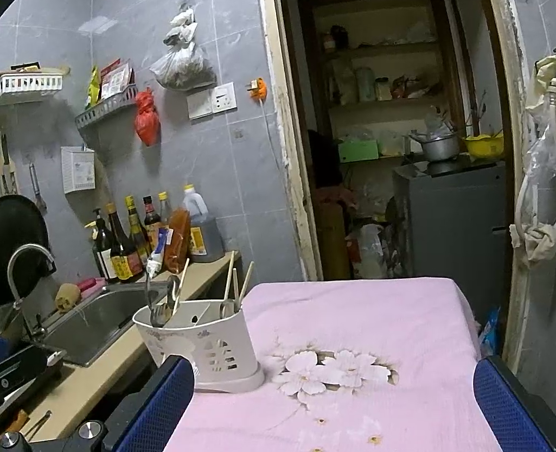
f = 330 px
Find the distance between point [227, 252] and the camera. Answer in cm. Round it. 113
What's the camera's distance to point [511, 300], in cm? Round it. 92
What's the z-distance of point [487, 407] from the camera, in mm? 79
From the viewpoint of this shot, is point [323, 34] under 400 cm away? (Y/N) Y
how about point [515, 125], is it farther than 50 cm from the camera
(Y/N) Y
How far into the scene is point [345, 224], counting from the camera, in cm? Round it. 198
